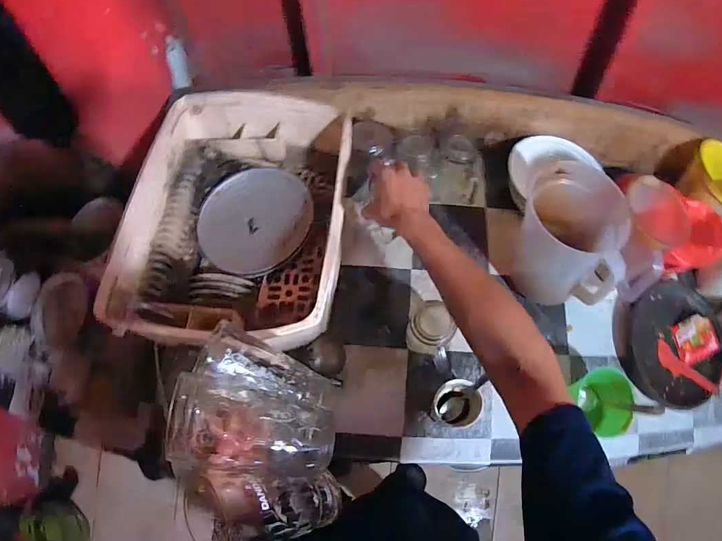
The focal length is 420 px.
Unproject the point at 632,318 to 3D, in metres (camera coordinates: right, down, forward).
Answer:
(0.473, 0.080, 0.622)

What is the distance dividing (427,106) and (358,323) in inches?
16.40

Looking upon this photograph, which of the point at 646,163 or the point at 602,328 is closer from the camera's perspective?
the point at 602,328

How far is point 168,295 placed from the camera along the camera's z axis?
2.141 ft

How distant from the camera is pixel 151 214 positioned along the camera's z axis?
0.64 m

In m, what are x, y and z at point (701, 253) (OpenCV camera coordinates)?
(0.619, -0.036, 0.579)

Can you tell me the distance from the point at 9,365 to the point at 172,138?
820 mm

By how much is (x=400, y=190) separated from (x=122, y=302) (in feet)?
1.43

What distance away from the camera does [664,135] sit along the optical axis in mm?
675

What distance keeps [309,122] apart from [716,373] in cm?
88.8

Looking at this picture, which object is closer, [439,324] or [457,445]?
[457,445]

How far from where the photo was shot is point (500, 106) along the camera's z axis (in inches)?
27.89

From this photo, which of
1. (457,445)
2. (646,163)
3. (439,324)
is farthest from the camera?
(646,163)

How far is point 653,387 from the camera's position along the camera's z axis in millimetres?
571

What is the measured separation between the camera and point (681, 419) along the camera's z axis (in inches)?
21.61

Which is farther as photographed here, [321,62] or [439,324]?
[321,62]

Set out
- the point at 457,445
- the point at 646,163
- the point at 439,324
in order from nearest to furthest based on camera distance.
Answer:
1. the point at 457,445
2. the point at 439,324
3. the point at 646,163

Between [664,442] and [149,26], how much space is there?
1.16 m

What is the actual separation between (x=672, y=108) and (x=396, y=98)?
0.63 meters

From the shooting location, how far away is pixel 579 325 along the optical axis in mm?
655

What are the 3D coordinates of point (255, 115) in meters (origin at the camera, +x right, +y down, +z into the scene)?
(-0.197, -0.293, 0.741)

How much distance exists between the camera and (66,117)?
2.409 feet

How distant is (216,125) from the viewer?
29.75 inches
